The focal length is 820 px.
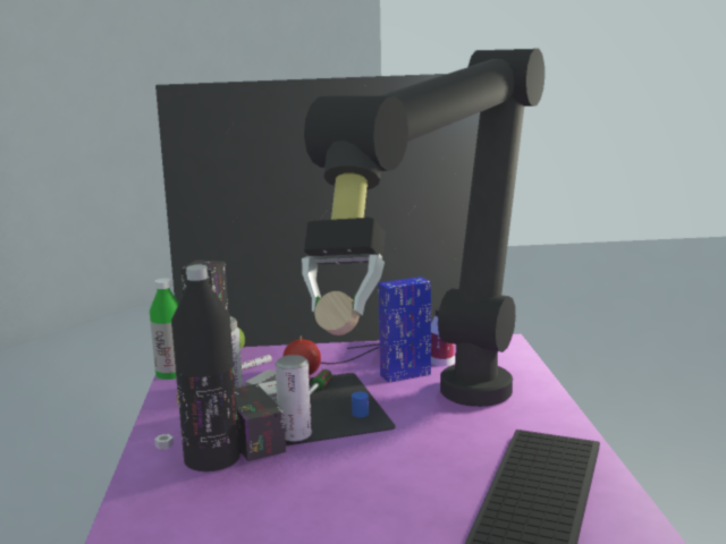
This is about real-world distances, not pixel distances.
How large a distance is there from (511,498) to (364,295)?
0.36 m

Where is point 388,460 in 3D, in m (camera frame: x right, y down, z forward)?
(0.039, 0.292, 1.270)

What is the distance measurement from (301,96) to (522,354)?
0.76 metres

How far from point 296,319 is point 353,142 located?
3.259 ft

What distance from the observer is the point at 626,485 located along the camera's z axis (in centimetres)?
119.0

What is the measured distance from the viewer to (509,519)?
1.08 meters

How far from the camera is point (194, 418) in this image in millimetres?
1216

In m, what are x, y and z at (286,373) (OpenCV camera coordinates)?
(-0.121, 0.160, 1.290)

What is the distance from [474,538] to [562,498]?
0.527 feet

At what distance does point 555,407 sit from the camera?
1.44 meters

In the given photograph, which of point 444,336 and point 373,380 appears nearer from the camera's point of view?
point 444,336

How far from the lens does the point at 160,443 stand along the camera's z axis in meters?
1.31

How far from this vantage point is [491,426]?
1376 mm

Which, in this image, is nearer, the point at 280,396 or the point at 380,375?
the point at 280,396

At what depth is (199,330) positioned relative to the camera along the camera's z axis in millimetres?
1177

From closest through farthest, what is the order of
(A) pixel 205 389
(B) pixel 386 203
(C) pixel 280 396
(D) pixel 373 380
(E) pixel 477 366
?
(A) pixel 205 389
(C) pixel 280 396
(E) pixel 477 366
(D) pixel 373 380
(B) pixel 386 203

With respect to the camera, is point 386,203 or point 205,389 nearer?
point 205,389

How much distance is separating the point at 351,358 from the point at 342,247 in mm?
676

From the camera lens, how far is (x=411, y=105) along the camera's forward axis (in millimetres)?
1168

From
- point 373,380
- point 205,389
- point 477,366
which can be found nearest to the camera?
point 205,389

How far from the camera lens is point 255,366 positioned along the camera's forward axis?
1.65 m

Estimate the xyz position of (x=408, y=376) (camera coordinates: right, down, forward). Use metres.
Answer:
(0.088, 0.201, 1.572)

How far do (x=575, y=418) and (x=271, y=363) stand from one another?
0.61 m
